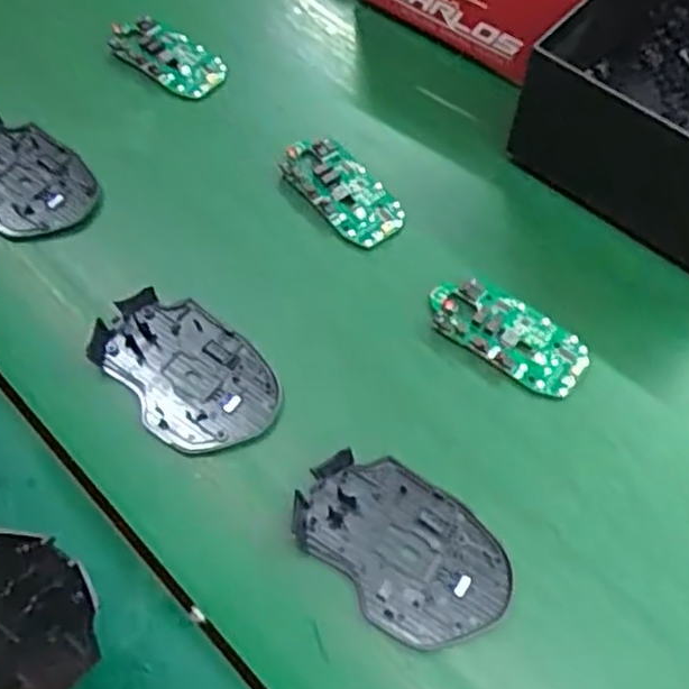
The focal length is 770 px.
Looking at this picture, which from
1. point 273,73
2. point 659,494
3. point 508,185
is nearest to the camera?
point 659,494

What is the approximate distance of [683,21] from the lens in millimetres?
577

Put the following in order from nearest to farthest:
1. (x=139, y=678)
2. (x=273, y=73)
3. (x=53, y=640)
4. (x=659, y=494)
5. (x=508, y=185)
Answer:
(x=53, y=640) < (x=139, y=678) < (x=659, y=494) < (x=508, y=185) < (x=273, y=73)

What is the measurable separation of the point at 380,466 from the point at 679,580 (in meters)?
0.165

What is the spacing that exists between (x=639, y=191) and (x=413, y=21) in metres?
0.242

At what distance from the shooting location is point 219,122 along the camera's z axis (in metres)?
0.555

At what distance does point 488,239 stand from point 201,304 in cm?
18.8

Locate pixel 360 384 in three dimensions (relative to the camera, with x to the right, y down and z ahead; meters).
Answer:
(0.009, 0.023, 0.442)

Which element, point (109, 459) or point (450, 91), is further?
point (450, 91)

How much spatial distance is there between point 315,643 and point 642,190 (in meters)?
0.316

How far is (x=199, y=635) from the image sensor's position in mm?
381

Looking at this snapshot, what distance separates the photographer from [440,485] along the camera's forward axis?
0.416 metres

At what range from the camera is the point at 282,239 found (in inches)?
19.76

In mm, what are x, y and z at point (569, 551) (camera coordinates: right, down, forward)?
(118, 109, 403)

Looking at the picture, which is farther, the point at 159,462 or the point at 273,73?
the point at 273,73

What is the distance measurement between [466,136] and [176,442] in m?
0.299

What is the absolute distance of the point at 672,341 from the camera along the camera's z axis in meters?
0.456

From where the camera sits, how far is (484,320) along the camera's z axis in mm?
459

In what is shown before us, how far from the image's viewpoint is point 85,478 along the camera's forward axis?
42.1 centimetres

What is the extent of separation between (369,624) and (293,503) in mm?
72

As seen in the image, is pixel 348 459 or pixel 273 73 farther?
pixel 273 73

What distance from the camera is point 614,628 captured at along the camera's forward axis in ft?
1.262

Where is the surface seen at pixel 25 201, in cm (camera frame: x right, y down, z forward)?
(-21.3, -9.5, 51.4)
